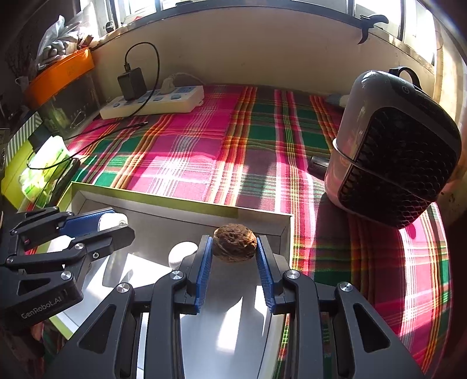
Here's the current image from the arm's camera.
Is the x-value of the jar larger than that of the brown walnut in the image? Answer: No
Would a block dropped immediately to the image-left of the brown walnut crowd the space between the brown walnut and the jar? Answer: Yes
